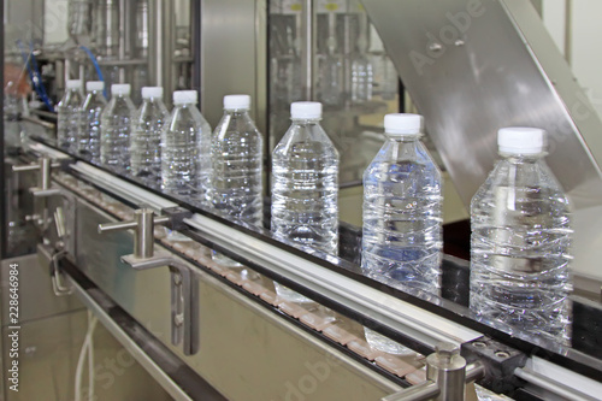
1. Given the white bottle cap located at (521, 140) and the plastic water bottle located at (402, 214), return the one farther from the camera.
the plastic water bottle
2. how far the stainless steel guide rail located at (336, 287) from the white bottle cap located at (521, 140)
(Unit: centimeters)
about 17.5 cm
3. How far is pixel (390, 171) from me, looking through this camera? (Unit: centimeters)
about 75.5 cm
4. Distance of the stainless steel guide rail located at (336, 287) from the lens? (Unit: centimeters)
about 67.2 cm
5. What is the direct line distance between the plastic water bottle located at (402, 214) and pixel (383, 172)? (Unit: centimeters)
about 4.1 cm
